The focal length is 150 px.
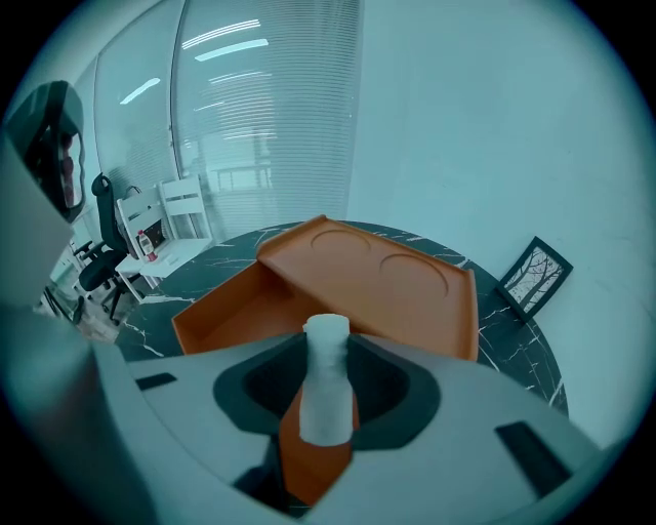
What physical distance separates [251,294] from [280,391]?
15.3 centimetres

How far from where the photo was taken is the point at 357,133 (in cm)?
69.6

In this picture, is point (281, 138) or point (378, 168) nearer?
point (281, 138)

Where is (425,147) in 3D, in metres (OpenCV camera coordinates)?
(0.432, -0.501, 0.535)

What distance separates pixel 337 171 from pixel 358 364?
942 millimetres

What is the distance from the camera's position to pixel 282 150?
737 millimetres

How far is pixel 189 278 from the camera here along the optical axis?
0.241 m

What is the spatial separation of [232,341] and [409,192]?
2.950ft

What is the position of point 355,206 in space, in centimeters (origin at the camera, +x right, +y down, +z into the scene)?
(16.7, -33.9, 96.0)

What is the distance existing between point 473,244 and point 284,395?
578mm

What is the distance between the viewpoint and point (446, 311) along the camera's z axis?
0.129 m

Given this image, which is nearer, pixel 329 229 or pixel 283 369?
pixel 283 369

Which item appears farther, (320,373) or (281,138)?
(281,138)

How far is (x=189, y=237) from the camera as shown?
95.1 centimetres

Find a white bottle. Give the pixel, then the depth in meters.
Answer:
(328, 395), 0.089 meters

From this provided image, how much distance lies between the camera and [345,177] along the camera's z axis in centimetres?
85.5

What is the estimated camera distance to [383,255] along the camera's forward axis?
7.66 inches

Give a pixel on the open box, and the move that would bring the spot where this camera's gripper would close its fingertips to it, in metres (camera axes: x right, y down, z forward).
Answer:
(237, 309), offset (-0.116, 0.014, 0.077)

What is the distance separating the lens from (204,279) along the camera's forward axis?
0.243 m
